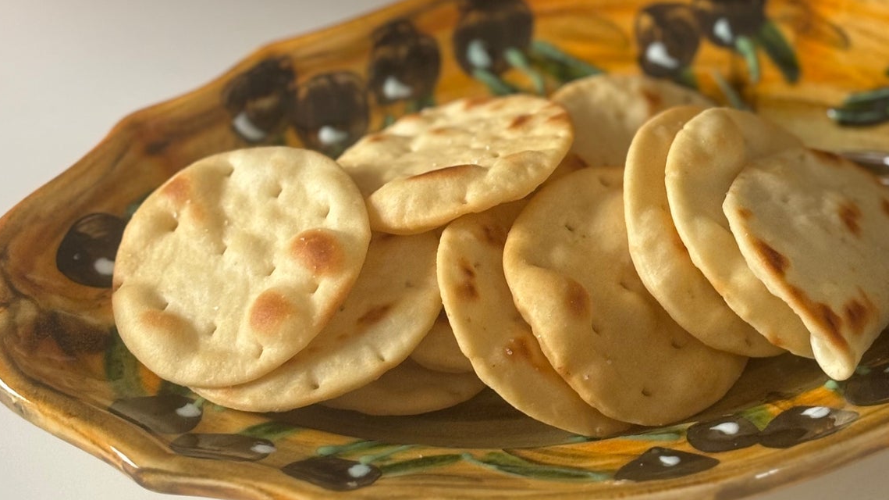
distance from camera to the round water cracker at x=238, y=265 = 0.594 m
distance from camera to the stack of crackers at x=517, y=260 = 0.581 m
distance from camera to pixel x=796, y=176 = 0.607 m
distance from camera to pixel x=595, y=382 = 0.572 m
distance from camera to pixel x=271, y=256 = 0.594 m
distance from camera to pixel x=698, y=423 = 0.577 m
